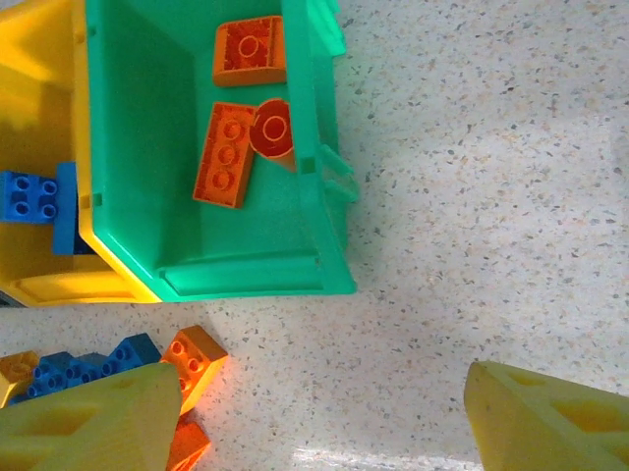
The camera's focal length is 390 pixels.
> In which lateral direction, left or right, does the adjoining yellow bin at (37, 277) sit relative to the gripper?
The adjoining yellow bin at (37, 277)? left.
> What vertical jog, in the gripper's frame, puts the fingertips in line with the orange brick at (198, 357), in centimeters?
Shift 9.9 centimeters down.
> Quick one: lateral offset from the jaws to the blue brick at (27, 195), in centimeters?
Something like 19.1 centimeters left.
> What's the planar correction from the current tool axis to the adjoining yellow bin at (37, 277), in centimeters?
Move 18.7 centimeters left and 6.2 centimeters down.
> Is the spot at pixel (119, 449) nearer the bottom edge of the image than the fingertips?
Yes.
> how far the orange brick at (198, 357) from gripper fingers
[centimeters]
Around 16.8 centimeters to the orange brick at (198, 357).
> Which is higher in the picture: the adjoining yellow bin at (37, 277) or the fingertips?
The adjoining yellow bin at (37, 277) is higher in the picture.
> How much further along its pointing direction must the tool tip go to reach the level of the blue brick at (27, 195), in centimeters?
Roughly 16.6 centimeters.
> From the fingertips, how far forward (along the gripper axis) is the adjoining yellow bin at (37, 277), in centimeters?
Around 14.6 centimeters forward.
